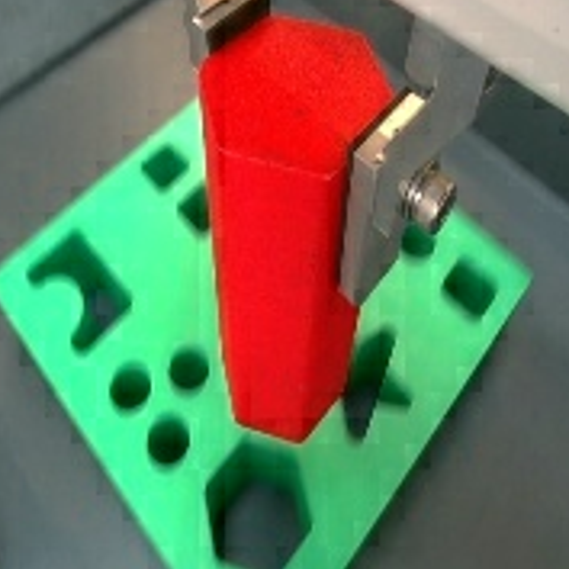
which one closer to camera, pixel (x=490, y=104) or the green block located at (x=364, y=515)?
The green block located at (x=364, y=515), I think.

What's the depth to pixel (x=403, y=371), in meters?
Approximately 0.270 m.

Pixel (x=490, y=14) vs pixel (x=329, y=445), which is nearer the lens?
Pixel (x=490, y=14) is closer to the camera.

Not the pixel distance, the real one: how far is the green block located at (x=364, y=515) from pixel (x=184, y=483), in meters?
Best guess: 0.087 m.

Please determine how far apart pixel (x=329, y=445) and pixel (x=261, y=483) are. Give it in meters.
The distance is about 0.057 m.

